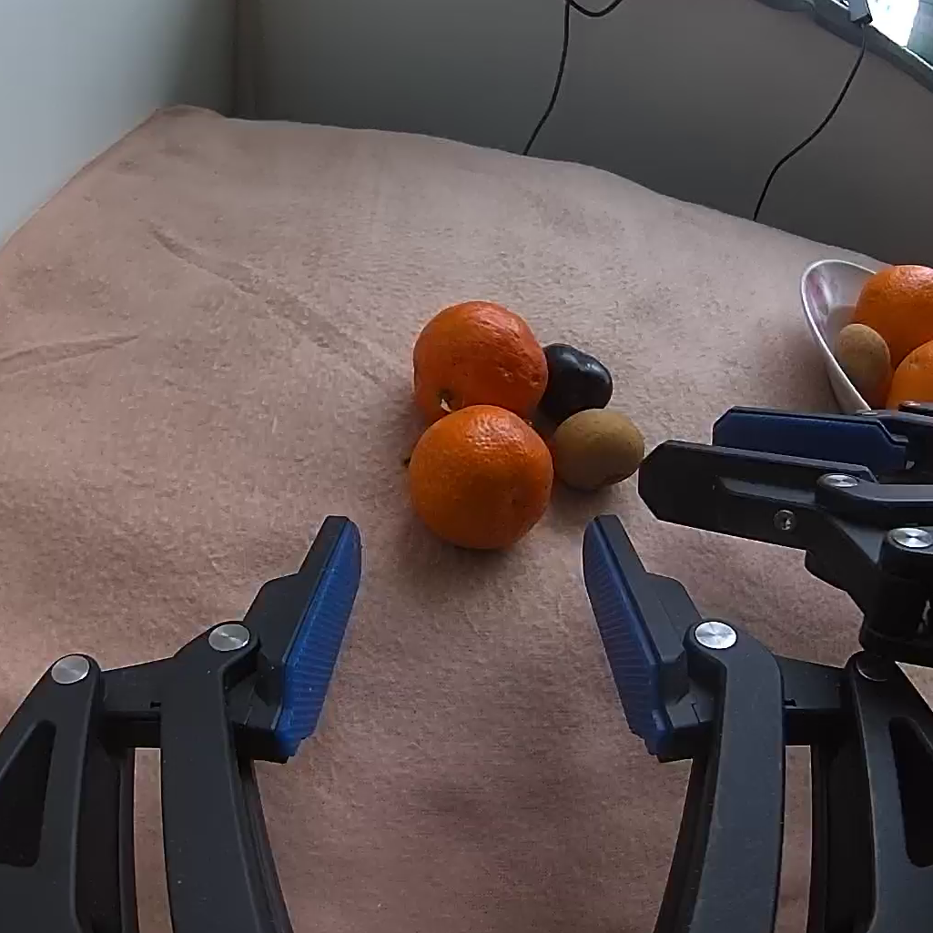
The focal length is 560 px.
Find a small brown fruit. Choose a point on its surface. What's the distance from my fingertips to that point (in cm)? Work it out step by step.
Where the fingertips would meet: pixel (471, 530), depth ≈ 13.1 cm
Small brown fruit: pixel (596, 450), depth ≈ 15.7 cm
Ahead = object depth - fingertip depth = 15.7 - 13.1 = 2.6 cm
Right of the fingertips ≈ 3.6 cm
Down from the fingertips ≈ -1.6 cm
Straight-line distance = sqrt(ahead^2 + right^2 + down^2) = sqrt(2.6^2 + 3.6^2 + (-1.6)^2) = 4.7 cm
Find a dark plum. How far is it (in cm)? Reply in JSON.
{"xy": [573, 381], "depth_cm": 17.4}
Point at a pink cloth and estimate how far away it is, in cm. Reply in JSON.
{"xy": [211, 418], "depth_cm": 15.3}
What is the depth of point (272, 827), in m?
0.083
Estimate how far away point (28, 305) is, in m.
0.162
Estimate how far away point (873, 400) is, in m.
0.199
